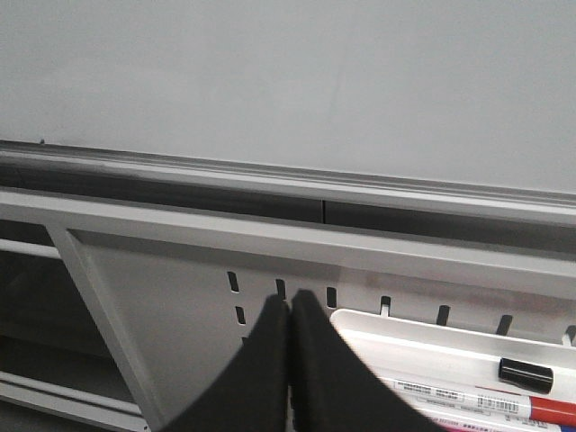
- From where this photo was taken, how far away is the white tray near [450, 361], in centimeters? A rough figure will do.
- The white tray near [450, 361] appears at a camera distance of 32 cm.
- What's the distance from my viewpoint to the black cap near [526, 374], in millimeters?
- The distance between the lens and the black cap near [526, 374] is 301 mm.
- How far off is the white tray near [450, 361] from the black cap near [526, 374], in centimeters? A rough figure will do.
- The real-world distance between the black cap near [526, 374] and the white tray near [450, 361] is approximately 5 cm.
